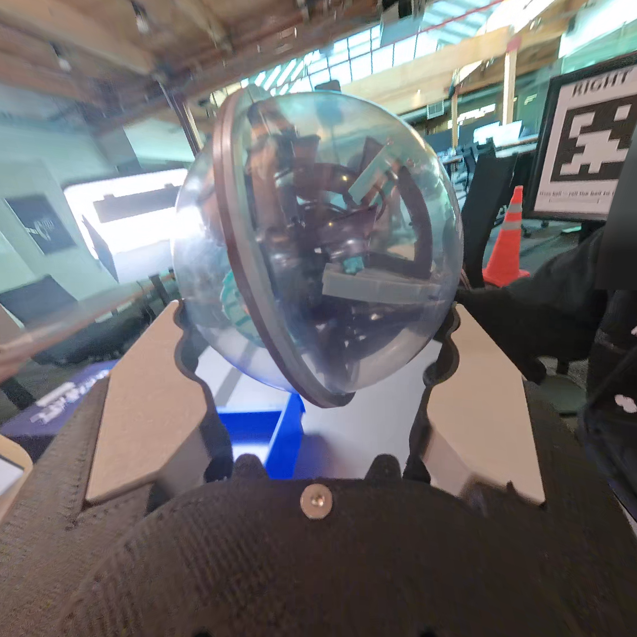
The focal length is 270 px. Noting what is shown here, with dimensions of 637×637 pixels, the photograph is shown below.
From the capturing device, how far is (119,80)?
451.0cm

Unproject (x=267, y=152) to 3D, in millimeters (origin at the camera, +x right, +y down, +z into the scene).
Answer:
(-18, -58, 93)

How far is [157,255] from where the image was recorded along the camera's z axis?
2.343ft

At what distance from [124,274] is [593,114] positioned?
112.2 centimetres

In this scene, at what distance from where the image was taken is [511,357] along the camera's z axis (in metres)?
0.462

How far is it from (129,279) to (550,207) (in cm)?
109.2

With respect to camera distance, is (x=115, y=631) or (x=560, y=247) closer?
(x=115, y=631)

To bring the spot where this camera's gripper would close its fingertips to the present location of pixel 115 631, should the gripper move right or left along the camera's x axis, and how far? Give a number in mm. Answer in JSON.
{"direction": "left", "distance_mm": 28}

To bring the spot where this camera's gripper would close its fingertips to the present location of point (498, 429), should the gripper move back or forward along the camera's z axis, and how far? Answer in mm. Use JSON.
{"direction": "back", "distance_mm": 85}

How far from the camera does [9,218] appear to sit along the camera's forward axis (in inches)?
143.66

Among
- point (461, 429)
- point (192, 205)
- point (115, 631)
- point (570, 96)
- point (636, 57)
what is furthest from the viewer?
point (570, 96)

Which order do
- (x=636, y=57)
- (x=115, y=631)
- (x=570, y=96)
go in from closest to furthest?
(x=115, y=631), (x=636, y=57), (x=570, y=96)

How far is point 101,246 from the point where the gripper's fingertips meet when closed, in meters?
0.565

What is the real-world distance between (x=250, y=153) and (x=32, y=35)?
18.567 feet

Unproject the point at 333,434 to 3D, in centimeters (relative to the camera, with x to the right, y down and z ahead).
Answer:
(2.5, 19.4, 44.6)

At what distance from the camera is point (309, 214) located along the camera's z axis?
9.6cm

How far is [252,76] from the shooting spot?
4411 millimetres

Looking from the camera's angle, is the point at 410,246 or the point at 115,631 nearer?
the point at 115,631

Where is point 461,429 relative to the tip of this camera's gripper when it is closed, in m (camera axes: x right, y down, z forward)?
(0.036, 0.042, -0.085)

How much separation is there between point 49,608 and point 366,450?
41.1 cm

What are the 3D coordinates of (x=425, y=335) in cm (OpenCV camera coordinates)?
(4.4, 0.7, 11.1)

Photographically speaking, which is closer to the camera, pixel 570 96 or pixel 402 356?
pixel 402 356

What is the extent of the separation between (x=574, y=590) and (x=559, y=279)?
480 millimetres

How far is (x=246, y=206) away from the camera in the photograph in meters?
0.084

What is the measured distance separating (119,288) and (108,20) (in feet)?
12.099

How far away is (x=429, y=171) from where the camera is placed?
0.105 metres

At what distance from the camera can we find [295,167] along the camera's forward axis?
96 mm
